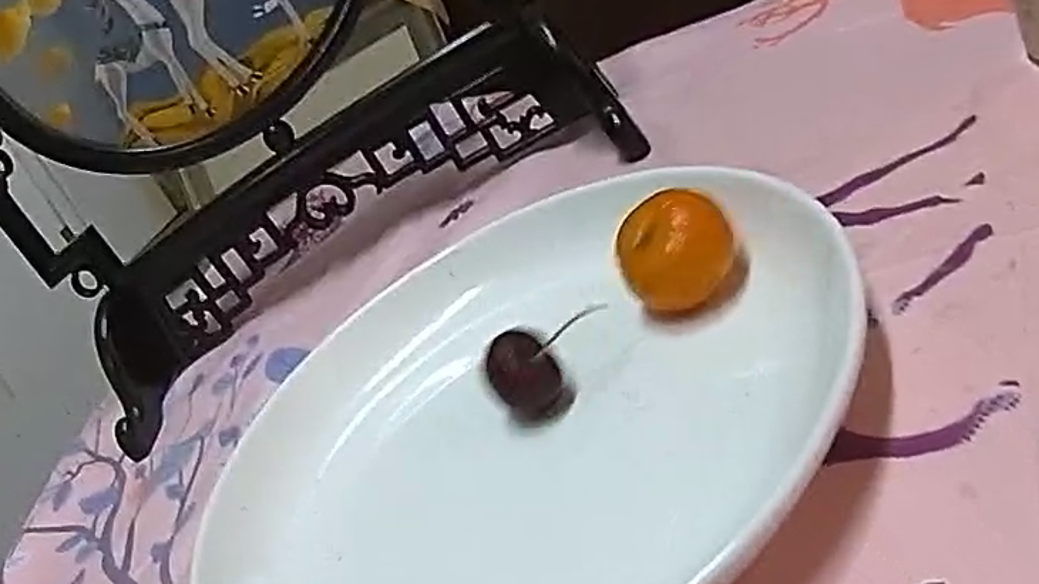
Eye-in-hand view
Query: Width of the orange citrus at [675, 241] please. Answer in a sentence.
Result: To fit around the orange citrus at [675, 241], the fingers should spread 43 mm.
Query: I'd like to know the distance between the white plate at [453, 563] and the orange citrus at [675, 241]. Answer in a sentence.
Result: Going straight from the white plate at [453, 563] to the orange citrus at [675, 241] covers 134 mm.
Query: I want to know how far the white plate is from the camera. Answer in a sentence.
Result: The range from the camera to the white plate is 279 mm.
